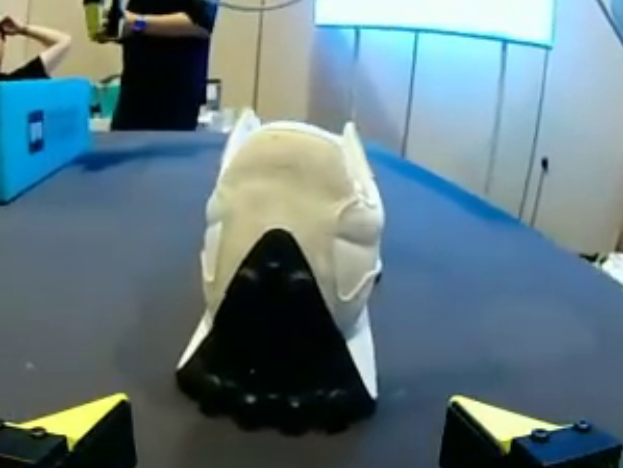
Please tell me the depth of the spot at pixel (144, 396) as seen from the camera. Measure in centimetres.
18.3cm

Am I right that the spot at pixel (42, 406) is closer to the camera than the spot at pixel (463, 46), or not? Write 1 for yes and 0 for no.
1

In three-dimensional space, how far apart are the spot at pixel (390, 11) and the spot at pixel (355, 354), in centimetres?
183.8cm

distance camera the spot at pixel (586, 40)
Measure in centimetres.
208.7cm

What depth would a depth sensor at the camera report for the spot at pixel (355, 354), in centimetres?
18.6cm

